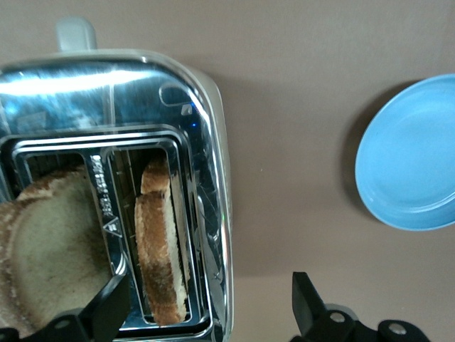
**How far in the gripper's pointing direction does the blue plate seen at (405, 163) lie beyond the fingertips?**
Roughly 200 mm ahead of the tips.

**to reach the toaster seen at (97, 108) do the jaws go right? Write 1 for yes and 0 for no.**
0

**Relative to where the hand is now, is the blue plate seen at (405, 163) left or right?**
Right, that's it.

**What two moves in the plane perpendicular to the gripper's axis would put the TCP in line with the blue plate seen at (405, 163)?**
It's 240 mm right and 59 mm up in the gripper's frame.

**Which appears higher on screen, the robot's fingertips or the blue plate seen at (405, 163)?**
In the frame, the blue plate seen at (405, 163) appears higher than the robot's fingertips.

